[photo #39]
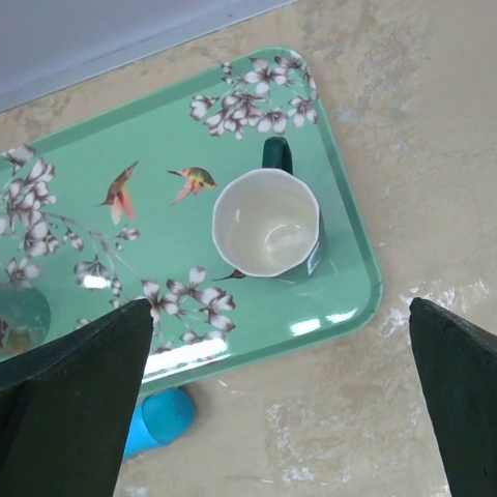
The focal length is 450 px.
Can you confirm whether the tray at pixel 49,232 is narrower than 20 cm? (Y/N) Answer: N
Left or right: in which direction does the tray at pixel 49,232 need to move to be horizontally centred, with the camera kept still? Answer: Right
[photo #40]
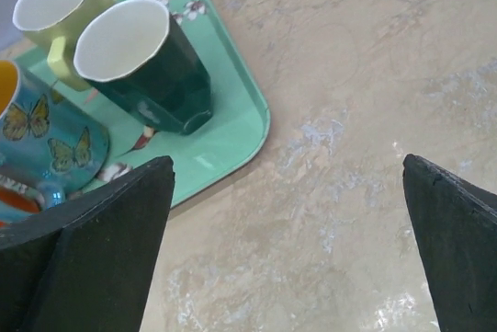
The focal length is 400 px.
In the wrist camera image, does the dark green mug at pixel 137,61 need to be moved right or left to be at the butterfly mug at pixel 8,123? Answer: Left
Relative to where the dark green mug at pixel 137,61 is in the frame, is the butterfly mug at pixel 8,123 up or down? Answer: Down
